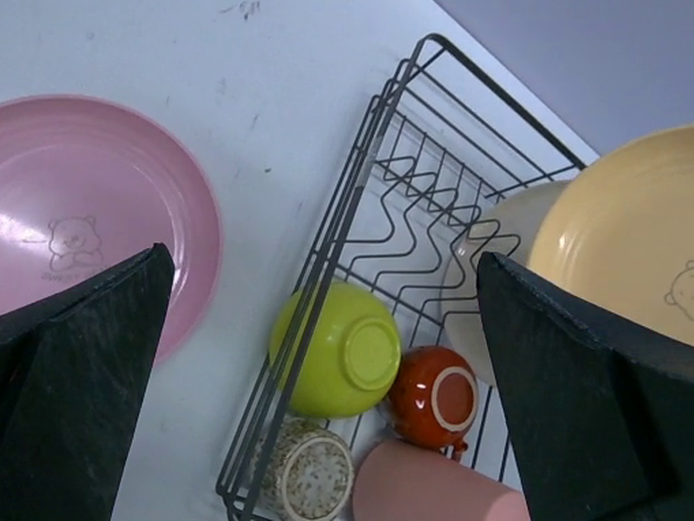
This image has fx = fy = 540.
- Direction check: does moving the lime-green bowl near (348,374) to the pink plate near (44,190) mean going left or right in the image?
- Left.
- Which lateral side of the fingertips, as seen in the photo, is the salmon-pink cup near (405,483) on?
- Right.
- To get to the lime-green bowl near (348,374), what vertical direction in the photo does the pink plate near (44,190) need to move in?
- Down.
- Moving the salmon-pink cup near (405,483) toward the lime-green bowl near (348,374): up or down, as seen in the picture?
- Up.
